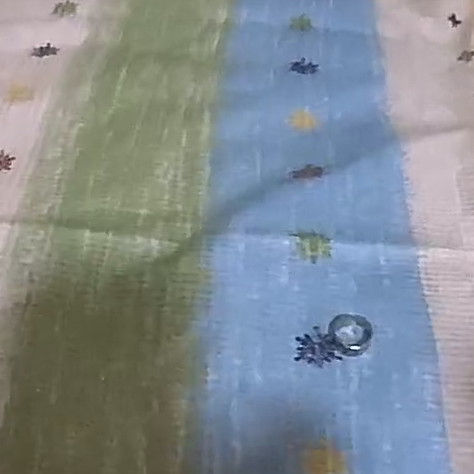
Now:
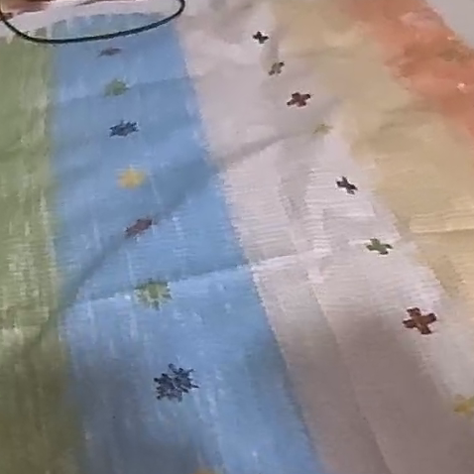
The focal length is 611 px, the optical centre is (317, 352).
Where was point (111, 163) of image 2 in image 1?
[284, 98]
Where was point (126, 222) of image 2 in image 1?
[292, 163]
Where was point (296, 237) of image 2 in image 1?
[466, 233]
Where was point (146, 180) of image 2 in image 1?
[321, 126]
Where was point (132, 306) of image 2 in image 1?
[287, 253]
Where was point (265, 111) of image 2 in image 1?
[450, 95]
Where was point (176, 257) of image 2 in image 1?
[341, 215]
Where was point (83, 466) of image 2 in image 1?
[199, 408]
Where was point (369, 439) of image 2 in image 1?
out of view
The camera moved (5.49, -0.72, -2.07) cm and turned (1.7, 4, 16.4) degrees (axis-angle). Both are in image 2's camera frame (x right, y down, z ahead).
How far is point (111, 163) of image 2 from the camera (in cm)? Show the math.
In image 1: (284, 98)
Lens distortion: too large to triangulate
Depth by eye ≈ 40.7 cm
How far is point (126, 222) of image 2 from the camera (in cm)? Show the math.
In image 1: (292, 163)
Lens distortion: too large to triangulate
Depth by eye ≈ 37.4 cm
